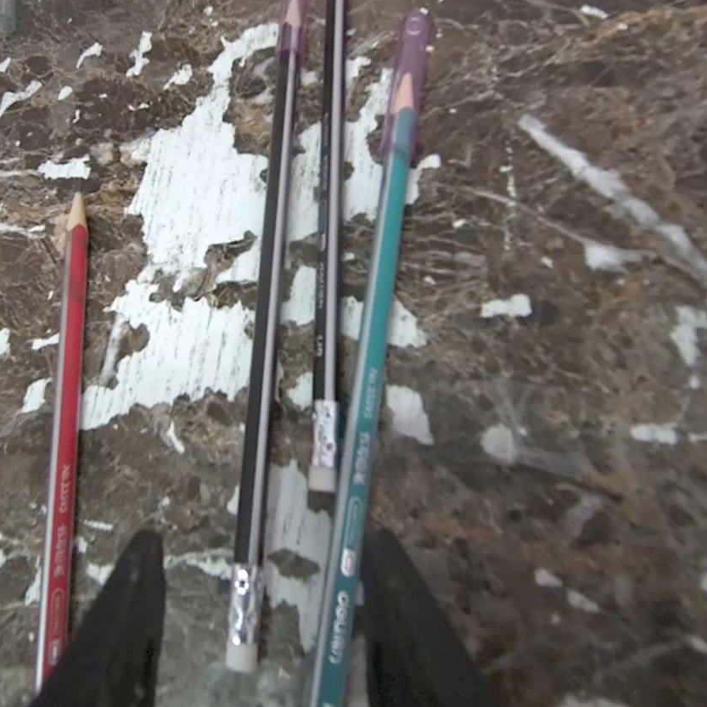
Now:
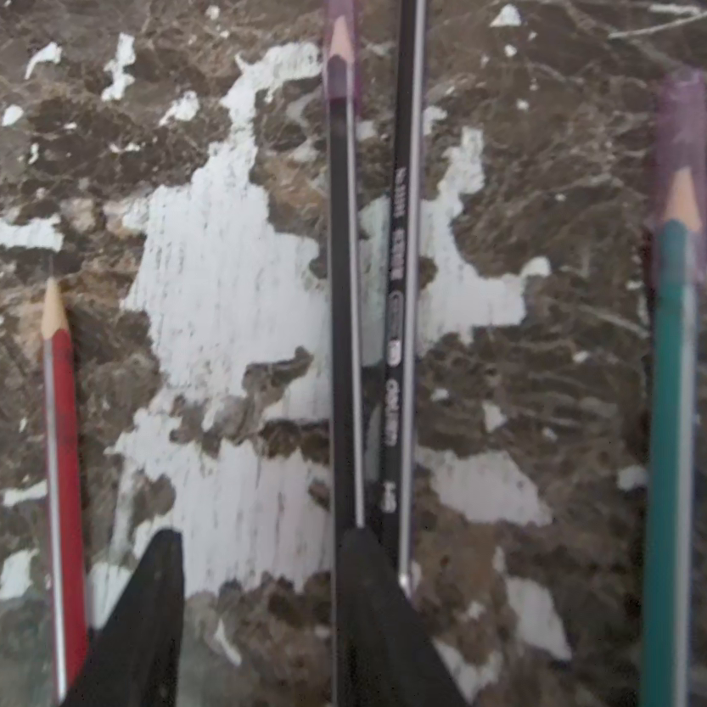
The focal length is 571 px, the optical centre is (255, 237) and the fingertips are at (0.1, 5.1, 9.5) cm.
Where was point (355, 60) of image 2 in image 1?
[302, 28]
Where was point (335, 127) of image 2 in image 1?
[282, 75]
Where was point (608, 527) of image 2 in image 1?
[470, 346]
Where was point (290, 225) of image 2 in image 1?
[249, 147]
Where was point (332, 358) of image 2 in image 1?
[266, 232]
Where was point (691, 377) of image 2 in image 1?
[546, 232]
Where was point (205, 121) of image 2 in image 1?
[195, 83]
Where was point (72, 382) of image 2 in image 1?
[85, 263]
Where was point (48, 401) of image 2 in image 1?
[66, 275]
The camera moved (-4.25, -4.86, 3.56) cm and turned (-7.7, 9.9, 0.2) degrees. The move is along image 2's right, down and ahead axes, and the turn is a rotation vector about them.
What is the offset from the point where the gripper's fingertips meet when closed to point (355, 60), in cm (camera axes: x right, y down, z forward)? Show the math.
Match in image 1: (302, 28)
Lens distortion: small
Without the rotation = (302, 28) rotated by (7.7, -9.9, -0.2) degrees = (202, -64)
Shift in x = 202 - 355 = -153 px
Pixels from centre = 202 - 255 = -53 px
Depth = (focal length × move right - pixels from centre × move ahead) / shift = (571 × (-4.25) - (-53) × 3.56) / (-153) = (-2426.75 - (-188.68)) / (-153) = -2238.07 / (-153) = 14.6 cm
Right of the camera ≈ 2.6 cm
Down from the camera ≈ -4.2 cm
From the fingertips = (right, down, depth) - fingertips = (2.6, -4.2, 14.6) - (0.1, 5.1, 9.5) = (2.5, -9.3, 5.1) cm
Would closing now pinch that exact spot? no
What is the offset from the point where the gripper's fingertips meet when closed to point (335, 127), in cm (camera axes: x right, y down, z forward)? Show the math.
Match in image 1: (282, 75)
Lens distortion: small
Without the rotation = (282, 75) rotated by (7.7, -9.9, -0.2) degrees = (181, -13)
Shift in x = 181 - 335 = -154 px
Pixels from centre = 181 - 255 = -74 px
Depth = (focal length × move right - pixels from centre × move ahead) / shift = (571 × (-4.25) - (-74) × 3.56) / (-154) = (-2426.75 - (-263.44)) / (-154) = -2163.31 / (-154) = 14.0 cm
Right of the camera ≈ 2.0 cm
Down from the camera ≈ -2.5 cm
From the fingertips = (right, down, depth) - fingertips = (2.0, -2.5, 14.0) - (0.1, 5.1, 9.5) = (1.9, -7.6, 4.5) cm
Would closing now pinch that exact spot? no
